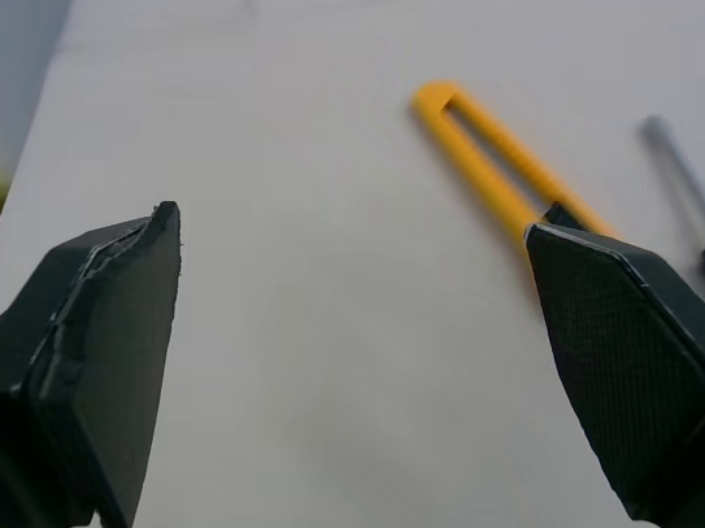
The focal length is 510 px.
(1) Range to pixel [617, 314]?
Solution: 7.2cm
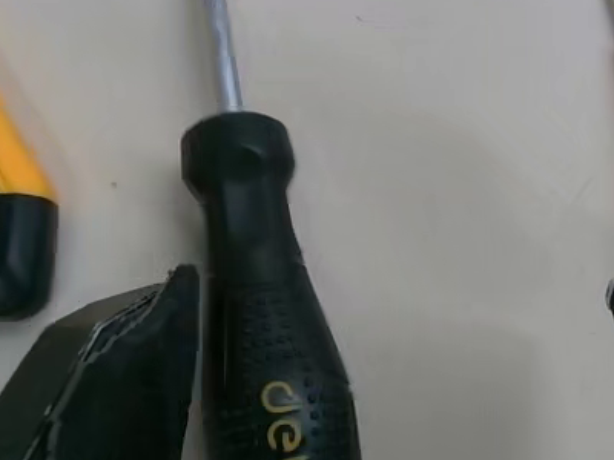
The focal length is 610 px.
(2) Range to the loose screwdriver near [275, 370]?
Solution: 10.1cm
